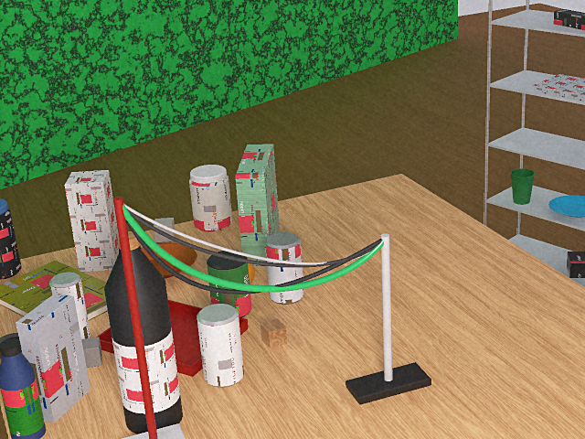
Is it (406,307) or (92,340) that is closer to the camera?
(92,340)

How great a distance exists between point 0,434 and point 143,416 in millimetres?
1408

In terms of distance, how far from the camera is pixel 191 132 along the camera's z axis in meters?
4.993

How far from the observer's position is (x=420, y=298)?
5.712 ft

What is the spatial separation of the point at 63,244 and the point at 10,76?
3.199 feet

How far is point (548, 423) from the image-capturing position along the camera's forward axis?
137.6 cm

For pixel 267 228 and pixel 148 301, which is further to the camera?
pixel 267 228

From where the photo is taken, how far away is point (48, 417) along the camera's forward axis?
145.1 centimetres

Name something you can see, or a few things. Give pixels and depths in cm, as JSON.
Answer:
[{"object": "bottle", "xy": [152, 341], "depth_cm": 134.9}, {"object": "can", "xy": [220, 345], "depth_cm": 147.8}]

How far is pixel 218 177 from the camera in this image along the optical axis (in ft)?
6.648

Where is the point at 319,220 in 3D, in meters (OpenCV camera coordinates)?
(0.060, 0.003, 2.091)

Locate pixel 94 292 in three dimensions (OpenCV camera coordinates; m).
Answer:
(-0.383, 0.140, 1.813)

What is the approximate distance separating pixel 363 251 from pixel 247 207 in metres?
0.521

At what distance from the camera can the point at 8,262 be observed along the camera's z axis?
1907 millimetres

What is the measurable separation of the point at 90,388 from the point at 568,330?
811 mm

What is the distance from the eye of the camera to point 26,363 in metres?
1.380

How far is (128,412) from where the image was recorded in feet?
4.615

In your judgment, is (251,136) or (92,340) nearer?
(92,340)
